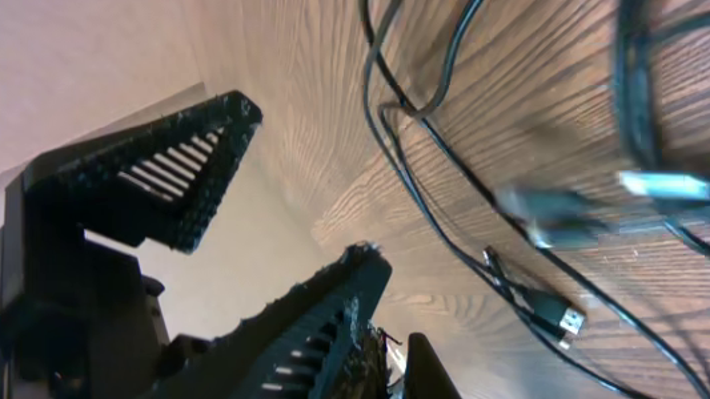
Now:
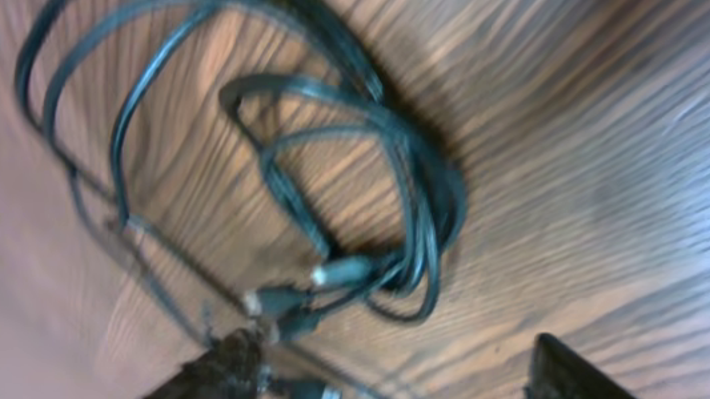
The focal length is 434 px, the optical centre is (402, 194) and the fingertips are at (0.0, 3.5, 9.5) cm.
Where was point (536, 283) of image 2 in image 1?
out of view
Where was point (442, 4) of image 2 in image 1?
out of view
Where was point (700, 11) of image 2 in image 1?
out of view
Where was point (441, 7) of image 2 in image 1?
out of view
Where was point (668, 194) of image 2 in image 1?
out of view
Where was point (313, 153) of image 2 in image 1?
out of view
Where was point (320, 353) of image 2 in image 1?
[581, 270]
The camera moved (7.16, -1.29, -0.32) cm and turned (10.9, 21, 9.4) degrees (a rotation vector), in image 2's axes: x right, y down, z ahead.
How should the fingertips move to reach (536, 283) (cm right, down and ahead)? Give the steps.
Match in image 1: out of view, so can't triangulate
Estimated depth ≈ 15.7 cm
Right of the camera = (x - centre x) * depth / focal length = (536 - 402) * 15.7 / 434 = 4.8 cm
Down from the camera = (y - centre y) * depth / focal length = (283 - 194) * 15.7 / 434 = 3.2 cm
From the fingertips = (right, down, depth) - fingertips = (4.8, 3.2, 15.7) - (0.0, 3.5, 9.5) = (4.8, -0.3, 6.2) cm
If I closed now, would that point be between the fingertips? no
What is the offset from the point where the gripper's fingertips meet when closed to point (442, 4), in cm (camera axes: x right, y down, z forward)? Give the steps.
Match in image 1: out of view, so can't triangulate
Estimated depth ≈ 11.5 cm
Right of the camera = (x - centre x) * depth / focal length = (442 - 402) * 11.5 / 434 = 1.1 cm
Down from the camera = (y - centre y) * depth / focal length = (4 - 194) * 11.5 / 434 = -5.0 cm
From the fingertips = (right, down, depth) - fingertips = (1.1, -5.0, 11.5) - (0.0, 3.5, 9.5) = (1.1, -8.5, 2.0) cm
If I closed now, would that point be between the fingertips? no
